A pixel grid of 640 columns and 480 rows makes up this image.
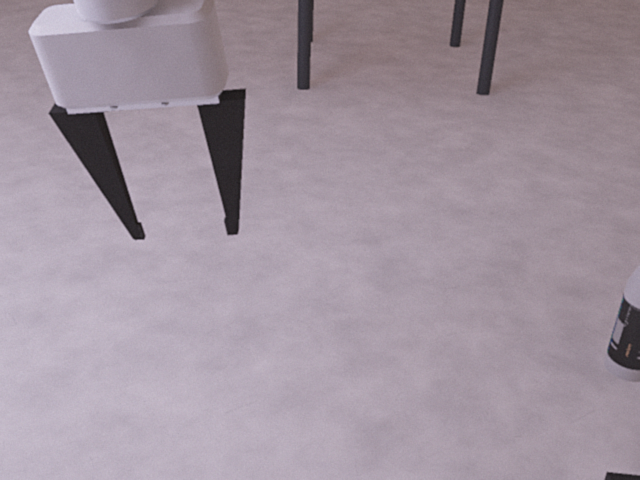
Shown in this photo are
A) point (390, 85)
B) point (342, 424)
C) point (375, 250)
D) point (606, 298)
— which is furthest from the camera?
point (390, 85)

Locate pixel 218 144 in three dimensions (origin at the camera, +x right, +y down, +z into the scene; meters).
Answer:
(-0.069, -0.065, 0.485)

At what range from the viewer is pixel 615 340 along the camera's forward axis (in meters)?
0.71

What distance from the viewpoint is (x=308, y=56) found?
1454 millimetres

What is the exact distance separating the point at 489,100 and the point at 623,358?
2.813 feet

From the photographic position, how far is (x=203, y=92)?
0.44 m

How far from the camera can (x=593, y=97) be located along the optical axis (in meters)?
1.50

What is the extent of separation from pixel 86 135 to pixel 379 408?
36.9 cm

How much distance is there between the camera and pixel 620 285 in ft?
2.86

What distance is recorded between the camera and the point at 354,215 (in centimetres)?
101.0

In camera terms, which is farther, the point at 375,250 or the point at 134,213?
the point at 375,250

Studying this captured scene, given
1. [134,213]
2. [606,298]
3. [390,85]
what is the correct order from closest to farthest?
[134,213] → [606,298] → [390,85]

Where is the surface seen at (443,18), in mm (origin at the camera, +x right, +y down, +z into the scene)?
(365, -655, 2098)

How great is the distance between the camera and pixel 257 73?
157.8 cm

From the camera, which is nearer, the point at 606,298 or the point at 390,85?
the point at 606,298

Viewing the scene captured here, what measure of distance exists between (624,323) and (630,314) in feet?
0.04

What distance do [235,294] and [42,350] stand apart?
8.58 inches

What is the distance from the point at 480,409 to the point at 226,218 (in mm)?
321

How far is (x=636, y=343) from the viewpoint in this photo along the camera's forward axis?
27.37 inches

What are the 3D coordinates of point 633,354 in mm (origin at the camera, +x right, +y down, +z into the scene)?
(310, 113, 702)

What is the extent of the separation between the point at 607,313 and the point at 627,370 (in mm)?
119

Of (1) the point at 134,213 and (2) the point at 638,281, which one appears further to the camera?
(2) the point at 638,281

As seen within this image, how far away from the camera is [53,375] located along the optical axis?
0.70 metres
